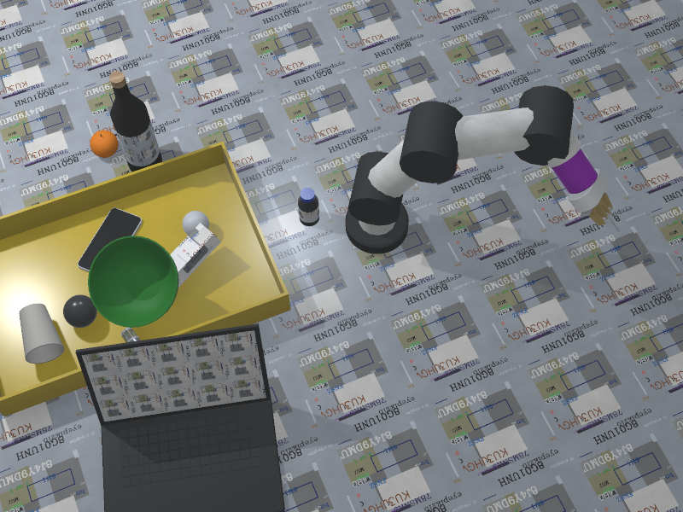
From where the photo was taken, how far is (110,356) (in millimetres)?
1786

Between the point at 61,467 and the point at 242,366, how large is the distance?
0.401 metres

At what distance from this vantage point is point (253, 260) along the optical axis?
2.078m

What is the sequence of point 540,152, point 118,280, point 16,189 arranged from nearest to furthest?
point 540,152
point 118,280
point 16,189

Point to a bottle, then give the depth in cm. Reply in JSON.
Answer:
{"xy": [308, 207], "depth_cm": 205.5}

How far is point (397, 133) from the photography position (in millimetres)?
2231

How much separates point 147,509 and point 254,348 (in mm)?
359

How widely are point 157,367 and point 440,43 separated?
3.490 feet

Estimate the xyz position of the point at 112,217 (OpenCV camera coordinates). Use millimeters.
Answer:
(-495, -84, 2123)

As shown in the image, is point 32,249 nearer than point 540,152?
No

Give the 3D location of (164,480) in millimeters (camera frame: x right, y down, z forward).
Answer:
(-333, 423, 1848)

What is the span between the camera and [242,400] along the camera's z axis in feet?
6.267

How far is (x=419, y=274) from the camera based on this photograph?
206.1 centimetres

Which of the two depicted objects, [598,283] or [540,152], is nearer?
[540,152]

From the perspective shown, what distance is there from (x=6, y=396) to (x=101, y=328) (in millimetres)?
235

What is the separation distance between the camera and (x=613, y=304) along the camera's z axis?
79.65 inches

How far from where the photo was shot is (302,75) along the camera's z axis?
231.3 cm

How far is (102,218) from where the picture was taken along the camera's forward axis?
213.0 centimetres
